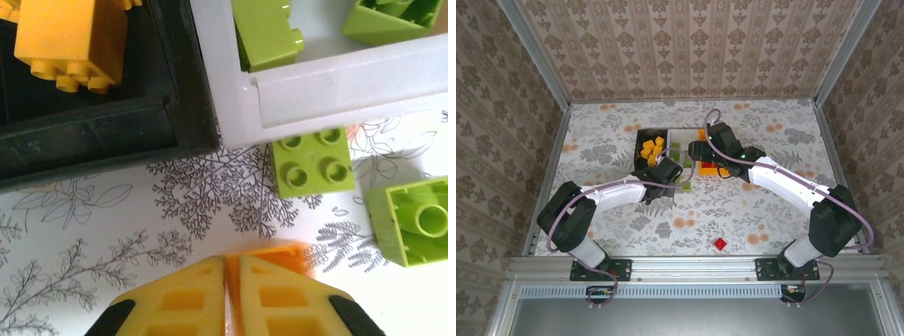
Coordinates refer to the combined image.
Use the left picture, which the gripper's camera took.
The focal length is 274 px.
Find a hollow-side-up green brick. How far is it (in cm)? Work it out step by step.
Position in the image: (413, 220)
Edge pixels: (406, 185), (420, 264)
Apparent size = √((420 − 406)² + (264 − 185)²) = 80 px
Physical size ≈ 3.1 cm
Distance = focal length × physical size ÷ apparent size = 274 × 3.1 ÷ 80 = 10.6 cm
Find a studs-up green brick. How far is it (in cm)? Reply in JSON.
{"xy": [313, 162], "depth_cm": 11.3}
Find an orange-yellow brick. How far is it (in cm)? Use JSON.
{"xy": [276, 253], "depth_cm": 12.7}
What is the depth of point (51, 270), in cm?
13.6
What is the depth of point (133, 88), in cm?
13.8
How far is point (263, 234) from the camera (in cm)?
13.1
